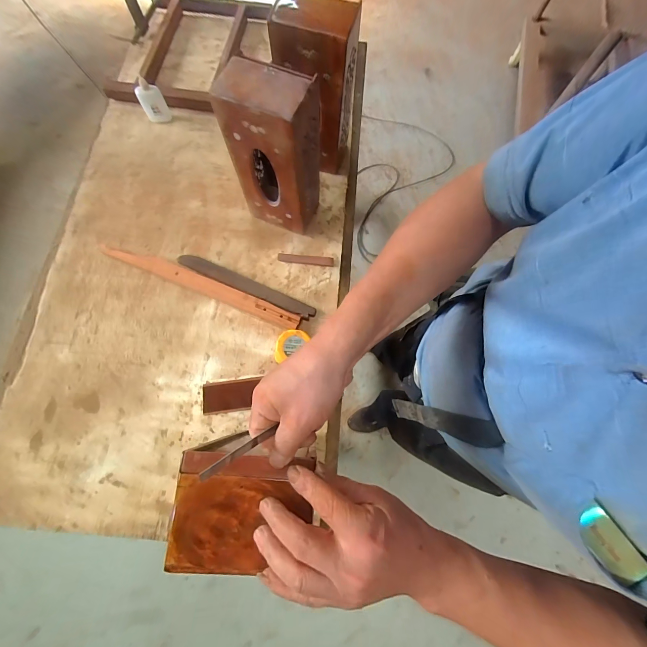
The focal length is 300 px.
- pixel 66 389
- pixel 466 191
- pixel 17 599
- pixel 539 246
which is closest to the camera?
pixel 539 246

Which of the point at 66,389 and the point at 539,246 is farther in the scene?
the point at 66,389

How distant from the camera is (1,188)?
4.874ft

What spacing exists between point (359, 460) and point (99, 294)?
1048 millimetres

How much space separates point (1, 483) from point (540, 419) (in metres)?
0.784

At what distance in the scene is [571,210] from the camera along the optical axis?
22.7 cm

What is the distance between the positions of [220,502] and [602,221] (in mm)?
355

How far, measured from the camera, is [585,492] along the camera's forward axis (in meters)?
0.198

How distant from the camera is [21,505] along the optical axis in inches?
19.60

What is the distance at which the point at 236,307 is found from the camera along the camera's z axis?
0.580 meters

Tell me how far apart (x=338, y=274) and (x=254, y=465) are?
421mm

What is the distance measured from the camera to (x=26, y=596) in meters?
1.070

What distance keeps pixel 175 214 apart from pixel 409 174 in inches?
58.06

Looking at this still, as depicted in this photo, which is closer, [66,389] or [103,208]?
[66,389]

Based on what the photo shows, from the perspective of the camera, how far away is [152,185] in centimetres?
67.0

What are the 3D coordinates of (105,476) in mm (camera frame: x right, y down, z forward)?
(-369, 259, 509)

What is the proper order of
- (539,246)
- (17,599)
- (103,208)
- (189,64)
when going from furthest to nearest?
1. (17,599)
2. (189,64)
3. (103,208)
4. (539,246)

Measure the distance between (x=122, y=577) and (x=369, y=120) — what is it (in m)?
2.356

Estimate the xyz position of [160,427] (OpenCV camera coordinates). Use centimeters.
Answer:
(-28.8, 18.4, 53.2)

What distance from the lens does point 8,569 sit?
1.101 meters

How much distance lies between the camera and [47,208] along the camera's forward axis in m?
1.511

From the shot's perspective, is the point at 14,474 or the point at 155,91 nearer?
the point at 14,474

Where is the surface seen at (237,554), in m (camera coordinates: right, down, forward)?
(-0.073, 0.196, 0.255)
